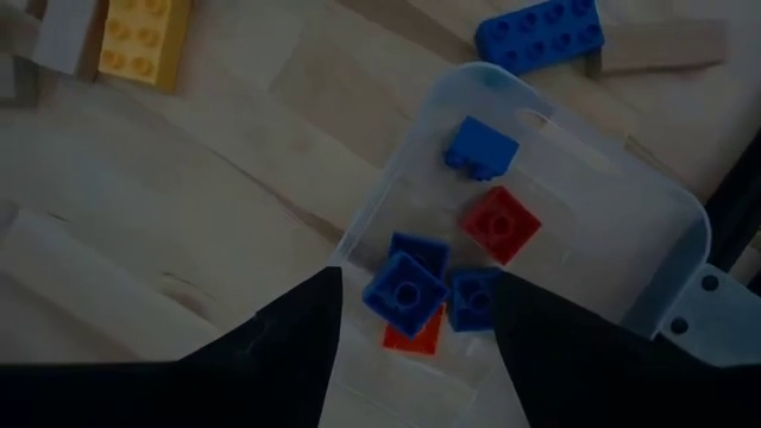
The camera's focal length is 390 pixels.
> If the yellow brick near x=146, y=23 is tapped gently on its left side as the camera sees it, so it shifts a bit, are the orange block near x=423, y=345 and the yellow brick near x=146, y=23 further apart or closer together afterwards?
Closer together.
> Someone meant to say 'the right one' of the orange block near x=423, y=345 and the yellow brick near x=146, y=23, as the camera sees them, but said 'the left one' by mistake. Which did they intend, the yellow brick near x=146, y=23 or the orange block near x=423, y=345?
The orange block.
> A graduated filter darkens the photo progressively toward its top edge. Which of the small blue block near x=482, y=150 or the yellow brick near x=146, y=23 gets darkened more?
The yellow brick.
